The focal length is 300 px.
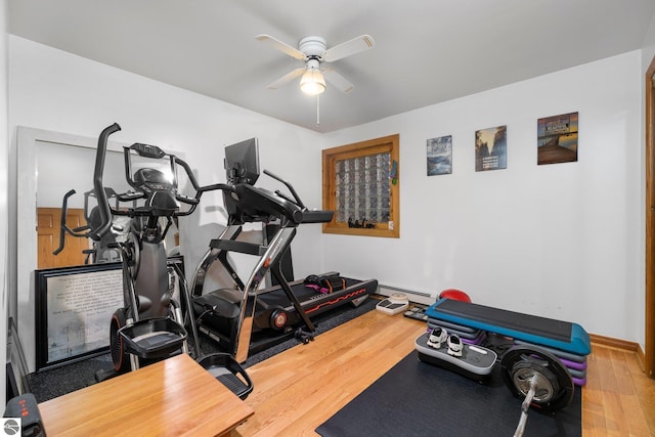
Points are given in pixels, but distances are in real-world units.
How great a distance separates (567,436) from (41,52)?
409cm

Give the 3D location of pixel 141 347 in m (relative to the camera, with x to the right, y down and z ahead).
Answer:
(-0.79, 0.55, 1.27)

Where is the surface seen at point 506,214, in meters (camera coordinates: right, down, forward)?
(1.79, -0.04, 2.97)

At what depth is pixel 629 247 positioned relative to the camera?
2363mm

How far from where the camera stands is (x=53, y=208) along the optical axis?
2209 millimetres

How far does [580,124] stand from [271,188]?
3212 millimetres

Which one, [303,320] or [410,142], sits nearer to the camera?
[303,320]

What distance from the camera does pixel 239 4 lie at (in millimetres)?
1795

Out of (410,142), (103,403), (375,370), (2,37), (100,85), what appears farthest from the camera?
(410,142)

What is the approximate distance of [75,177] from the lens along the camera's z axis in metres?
2.31

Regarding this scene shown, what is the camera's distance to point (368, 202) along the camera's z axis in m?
4.17

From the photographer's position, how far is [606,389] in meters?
1.88

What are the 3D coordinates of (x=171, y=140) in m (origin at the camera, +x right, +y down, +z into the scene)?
(-1.52, -0.76, 2.89)

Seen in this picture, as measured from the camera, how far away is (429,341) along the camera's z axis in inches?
83.0

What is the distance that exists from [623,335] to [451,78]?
2594mm

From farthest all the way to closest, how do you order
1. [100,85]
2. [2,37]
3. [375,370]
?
[100,85] → [375,370] → [2,37]

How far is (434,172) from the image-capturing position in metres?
3.46

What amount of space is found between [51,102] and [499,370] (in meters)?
3.78

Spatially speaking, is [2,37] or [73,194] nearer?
[2,37]

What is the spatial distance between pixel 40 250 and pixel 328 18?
257 centimetres

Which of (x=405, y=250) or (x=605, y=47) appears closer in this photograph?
(x=605, y=47)

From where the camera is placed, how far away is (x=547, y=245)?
274 cm

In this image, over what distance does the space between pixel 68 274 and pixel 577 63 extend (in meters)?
4.45
